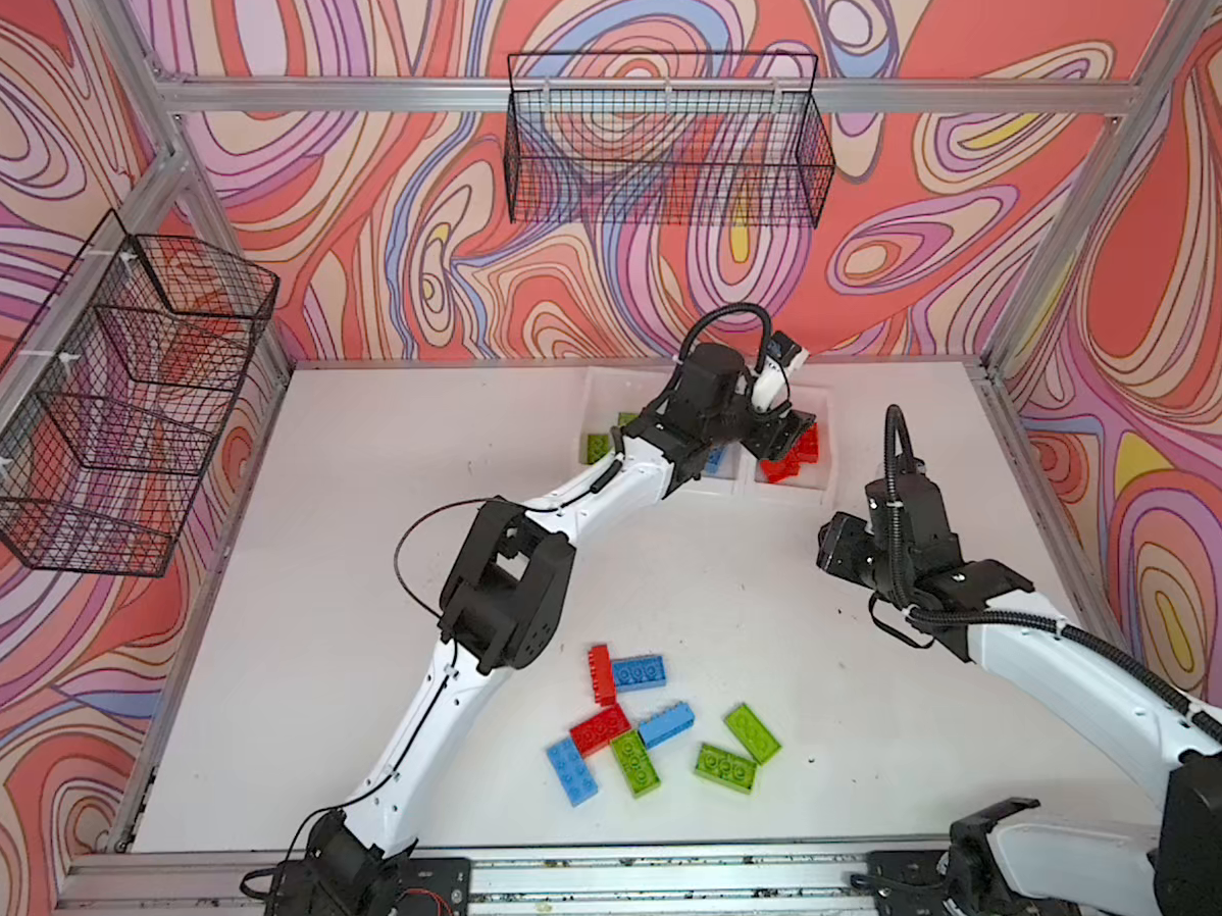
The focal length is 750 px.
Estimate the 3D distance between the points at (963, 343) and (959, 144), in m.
0.38
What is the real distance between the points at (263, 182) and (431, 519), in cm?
67.1
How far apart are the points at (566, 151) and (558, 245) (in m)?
0.15
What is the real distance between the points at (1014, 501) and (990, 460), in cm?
8.0
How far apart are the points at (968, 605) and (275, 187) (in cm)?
99.0
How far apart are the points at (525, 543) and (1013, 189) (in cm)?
87.8
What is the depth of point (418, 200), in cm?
106.1
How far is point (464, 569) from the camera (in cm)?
65.0
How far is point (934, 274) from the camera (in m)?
1.17
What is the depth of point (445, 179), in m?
1.04
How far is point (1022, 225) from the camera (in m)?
1.10
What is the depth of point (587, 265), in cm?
115.1
